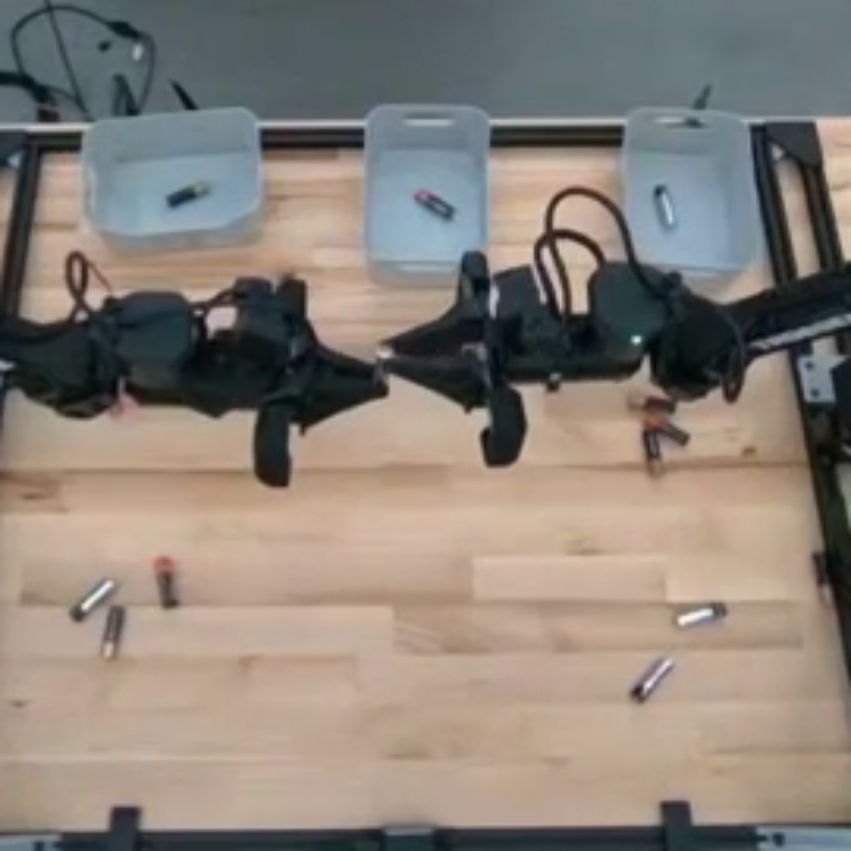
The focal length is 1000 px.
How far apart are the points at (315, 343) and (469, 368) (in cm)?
13.5
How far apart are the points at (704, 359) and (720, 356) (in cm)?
1.2
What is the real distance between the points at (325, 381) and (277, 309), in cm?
7.5
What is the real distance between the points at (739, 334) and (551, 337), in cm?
15.7
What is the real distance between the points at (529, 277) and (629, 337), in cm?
8.7
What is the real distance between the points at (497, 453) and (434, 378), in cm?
8.1
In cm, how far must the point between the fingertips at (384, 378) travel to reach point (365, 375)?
1.7
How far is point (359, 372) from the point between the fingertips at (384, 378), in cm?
2.2
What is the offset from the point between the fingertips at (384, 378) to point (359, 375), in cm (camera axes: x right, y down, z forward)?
-2.1, -0.2, 0.6
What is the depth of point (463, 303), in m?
0.82
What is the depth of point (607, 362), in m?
0.81
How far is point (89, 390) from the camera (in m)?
0.80
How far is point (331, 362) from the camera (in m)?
0.84
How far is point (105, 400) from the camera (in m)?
0.79
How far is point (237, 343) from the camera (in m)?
0.78
